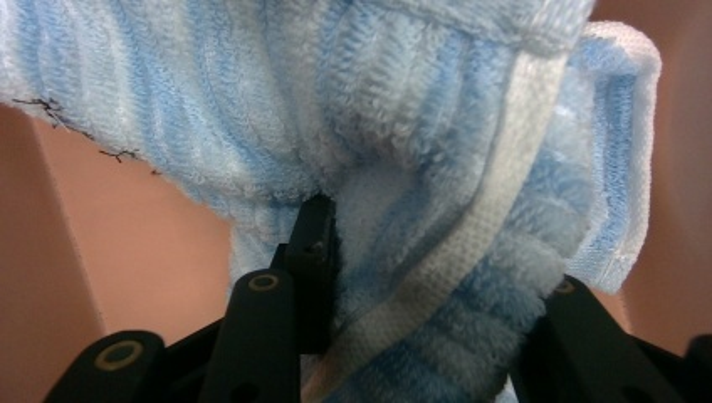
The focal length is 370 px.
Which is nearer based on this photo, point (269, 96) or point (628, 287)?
point (269, 96)

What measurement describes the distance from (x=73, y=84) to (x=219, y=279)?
7.3 centimetres

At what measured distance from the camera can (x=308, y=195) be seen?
0.295 ft

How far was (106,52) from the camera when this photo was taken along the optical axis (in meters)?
0.077

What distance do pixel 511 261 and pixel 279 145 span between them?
0.176 ft

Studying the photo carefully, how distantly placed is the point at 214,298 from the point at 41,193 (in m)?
0.067

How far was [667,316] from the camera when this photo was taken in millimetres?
118

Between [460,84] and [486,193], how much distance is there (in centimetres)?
1.9

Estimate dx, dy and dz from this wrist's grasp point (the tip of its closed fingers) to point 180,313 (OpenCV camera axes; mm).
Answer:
(-71, 31, 13)

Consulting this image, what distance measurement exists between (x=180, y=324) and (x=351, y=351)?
8.5cm

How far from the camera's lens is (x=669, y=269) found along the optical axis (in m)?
0.117

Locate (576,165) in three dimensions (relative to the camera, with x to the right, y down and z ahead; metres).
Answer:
(0.037, -0.006, 0.061)

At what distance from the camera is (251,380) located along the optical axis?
0.049m

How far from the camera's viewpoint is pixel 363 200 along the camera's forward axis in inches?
3.04

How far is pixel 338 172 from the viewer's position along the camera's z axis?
82 mm

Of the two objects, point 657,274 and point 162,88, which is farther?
point 657,274

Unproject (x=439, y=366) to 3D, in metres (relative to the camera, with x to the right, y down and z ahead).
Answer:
(0.014, 0.029, 0.063)

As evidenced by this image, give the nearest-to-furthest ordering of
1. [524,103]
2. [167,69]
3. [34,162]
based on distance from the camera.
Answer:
[524,103]
[167,69]
[34,162]

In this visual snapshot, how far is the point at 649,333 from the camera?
4.91 inches

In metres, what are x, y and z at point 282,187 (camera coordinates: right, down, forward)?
(-0.018, -0.004, 0.088)

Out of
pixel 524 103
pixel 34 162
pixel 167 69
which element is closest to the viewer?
pixel 524 103

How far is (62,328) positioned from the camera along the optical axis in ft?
0.400

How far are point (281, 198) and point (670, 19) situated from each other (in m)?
0.151

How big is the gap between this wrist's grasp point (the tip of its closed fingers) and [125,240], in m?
0.090

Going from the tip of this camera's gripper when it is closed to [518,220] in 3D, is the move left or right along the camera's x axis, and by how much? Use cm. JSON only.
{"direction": "right", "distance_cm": 1.8}

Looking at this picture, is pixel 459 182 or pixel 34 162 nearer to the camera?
pixel 459 182

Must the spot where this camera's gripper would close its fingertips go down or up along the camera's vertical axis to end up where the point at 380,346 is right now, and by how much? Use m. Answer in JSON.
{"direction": "down", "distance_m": 0.019}
